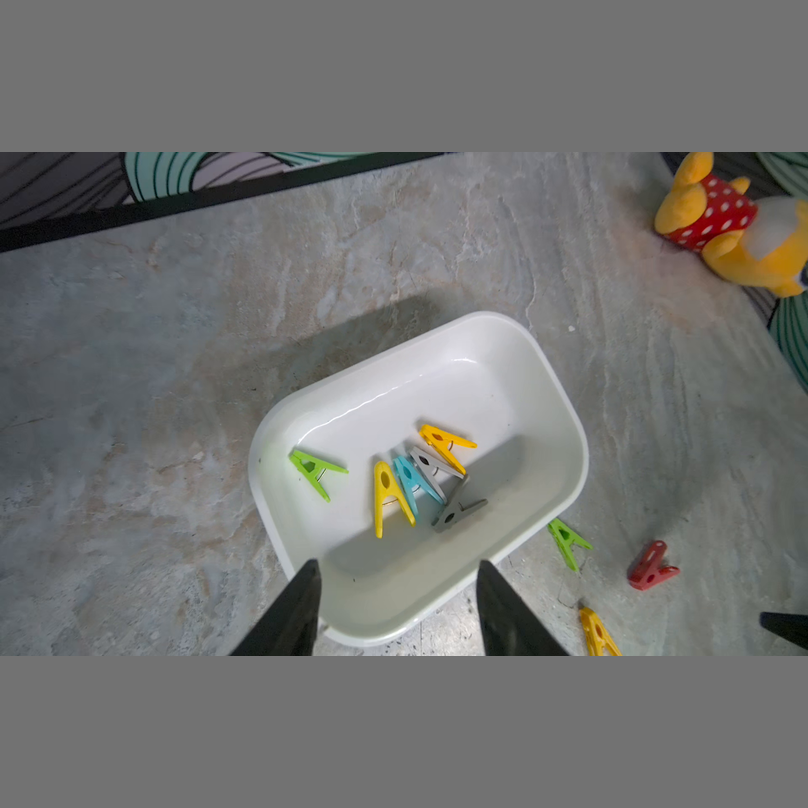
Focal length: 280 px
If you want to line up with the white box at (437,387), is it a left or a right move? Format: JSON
{"value": "right"}

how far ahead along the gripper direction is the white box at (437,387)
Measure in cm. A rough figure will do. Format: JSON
{"value_cm": 20}

